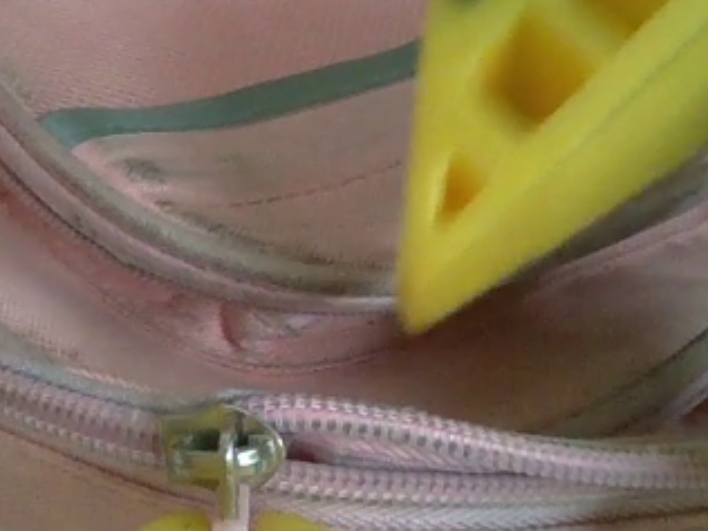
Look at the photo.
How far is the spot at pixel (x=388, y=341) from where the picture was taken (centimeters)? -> 16.3 centimetres
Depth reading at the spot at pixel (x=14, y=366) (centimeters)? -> 10.7 centimetres
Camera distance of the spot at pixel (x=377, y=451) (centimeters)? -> 9.9 centimetres
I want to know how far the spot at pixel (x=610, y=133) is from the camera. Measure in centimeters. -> 9.7 centimetres
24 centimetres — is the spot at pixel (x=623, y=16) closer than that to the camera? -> Yes
